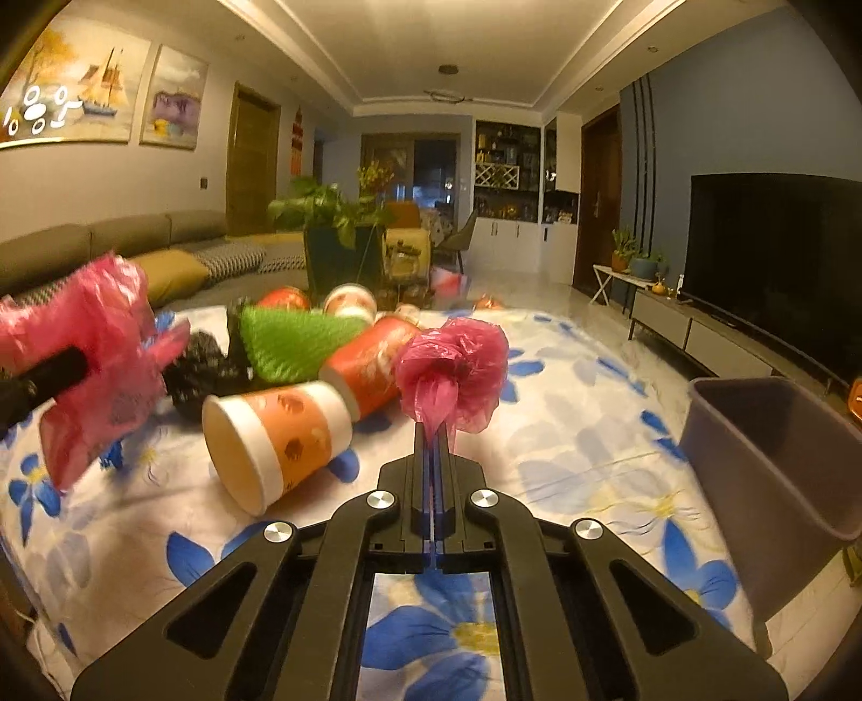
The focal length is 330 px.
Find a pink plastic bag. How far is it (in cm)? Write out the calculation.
Location: (450, 373)
Edge pixels: (402, 405), (507, 355)
Size in pixels = √((507 - 402)² + (405 - 355)²) = 116 px
Physical size ≈ 6.0 cm
Distance from the camera = focal length × physical size / size in pixels = 330 × 6.0 / 116 = 17.1 cm
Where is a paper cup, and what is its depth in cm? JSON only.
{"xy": [268, 439], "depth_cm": 15.5}
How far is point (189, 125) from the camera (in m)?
1.537
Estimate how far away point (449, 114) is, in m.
4.133
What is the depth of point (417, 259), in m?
1.139
